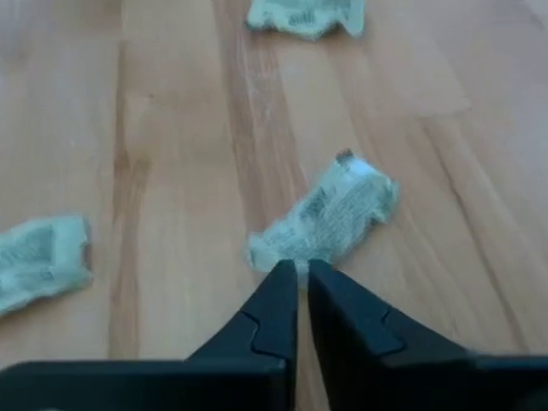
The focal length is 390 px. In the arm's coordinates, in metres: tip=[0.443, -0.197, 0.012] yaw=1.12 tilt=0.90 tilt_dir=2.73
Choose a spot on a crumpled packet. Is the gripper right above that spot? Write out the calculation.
Crumpled packet: at (326, 215)
Where the gripper would land: (297, 288)
Error right in the image ≈ 0.011 m
Error up in the image ≈ 0.020 m
Image right, in the arm's axes = (cos(yaw), sin(yaw)) = (cos(1.12), sin(1.12)) = (0.436, 0.900)
Image up, in the arm's axes = (-sin(yaw), cos(yaw)) = (-0.900, 0.436)
Move = error right × image right + error up × image up = 0.011 × (0.436, 0.900) + 0.020 × (-0.900, 0.436) = (-0.013, 0.019) m
Goal = tip + move = (0.443, -0.197) + (-0.013, 0.019) = (0.430, -0.178) m
Length of the move = √((-0.013)² + 0.019²) = 0.023 m
Lined up (within 0.02 m)? 0.023 ≥ 0.02, so no
